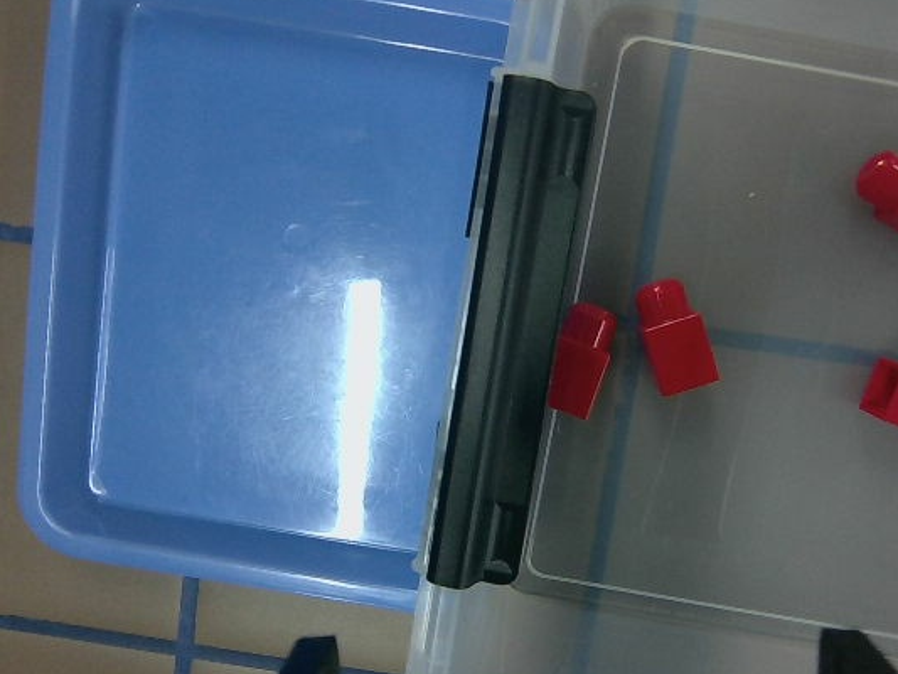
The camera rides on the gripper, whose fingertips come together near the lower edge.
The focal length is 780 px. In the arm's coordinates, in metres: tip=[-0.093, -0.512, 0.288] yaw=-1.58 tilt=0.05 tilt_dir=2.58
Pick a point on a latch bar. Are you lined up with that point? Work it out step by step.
Latch bar: pixel (509, 334)
Spot straight below the gripper: (549, 401)
Gap right in the image ≈ -0.016 m
Gap up in the image ≈ 0.053 m
Image right, in the arm's axes = (cos(yaw), sin(yaw)) = (cos(-1.58), sin(-1.58)) = (-0.009, -1.000)
Image up, in the arm's axes = (-sin(yaw), cos(yaw)) = (1.000, -0.009)
Move = gap right * image right + gap up * image up = -0.016 * (-0.009, -1.000) + 0.053 * (1.000, -0.009) = (0.053, 0.016) m
New position = tip + move = (-0.093, -0.512) + (0.053, 0.016) = (-0.040, -0.496) m
Distance to move = sqrt(0.053^2 + 0.016^2) = 0.055 m
Lined up (within 0.02 m)? 0.055 >= 0.02, so no
